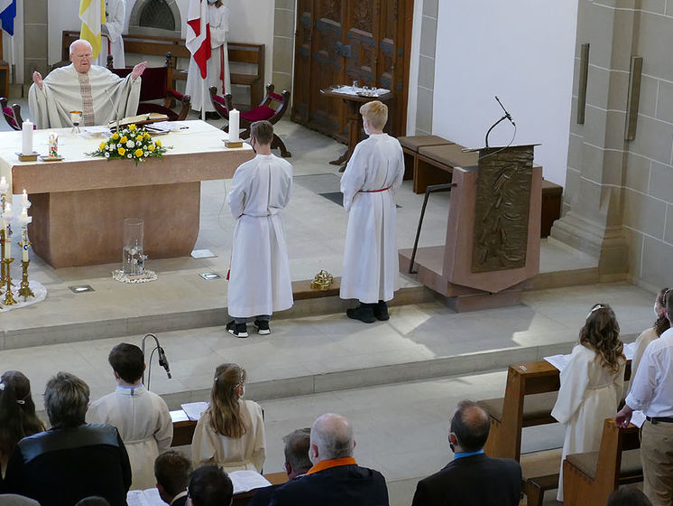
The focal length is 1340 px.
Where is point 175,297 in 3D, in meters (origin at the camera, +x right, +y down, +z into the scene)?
(-1.16, 0.32, 9.60)

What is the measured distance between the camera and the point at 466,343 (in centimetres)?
947

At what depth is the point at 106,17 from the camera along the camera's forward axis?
15205 mm

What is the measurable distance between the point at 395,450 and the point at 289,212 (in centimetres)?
424

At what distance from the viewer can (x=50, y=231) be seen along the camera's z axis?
32.7 ft

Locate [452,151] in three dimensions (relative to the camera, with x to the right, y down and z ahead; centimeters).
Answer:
(106, -93, 1225)

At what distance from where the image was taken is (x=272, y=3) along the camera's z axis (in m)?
15.6

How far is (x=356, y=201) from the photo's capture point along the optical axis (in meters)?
9.47

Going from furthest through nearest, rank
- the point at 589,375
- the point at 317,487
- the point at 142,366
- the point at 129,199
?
the point at 129,199
the point at 589,375
the point at 142,366
the point at 317,487

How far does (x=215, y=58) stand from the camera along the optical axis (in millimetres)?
15291

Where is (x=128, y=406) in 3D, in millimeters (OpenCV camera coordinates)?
(-928, 682, 5976)

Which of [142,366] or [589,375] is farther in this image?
[589,375]

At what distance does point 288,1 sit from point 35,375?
8.00 m

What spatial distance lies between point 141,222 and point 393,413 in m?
2.51

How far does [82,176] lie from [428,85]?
4.63 meters

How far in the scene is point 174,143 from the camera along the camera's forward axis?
10260 mm

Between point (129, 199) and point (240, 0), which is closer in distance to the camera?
point (129, 199)

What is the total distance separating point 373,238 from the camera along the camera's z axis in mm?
9407

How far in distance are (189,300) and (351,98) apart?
390 centimetres

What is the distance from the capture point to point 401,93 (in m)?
13.6

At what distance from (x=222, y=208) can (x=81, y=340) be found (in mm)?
3261

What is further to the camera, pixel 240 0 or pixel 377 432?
pixel 240 0

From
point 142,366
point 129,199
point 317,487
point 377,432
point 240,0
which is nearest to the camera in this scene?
point 317,487
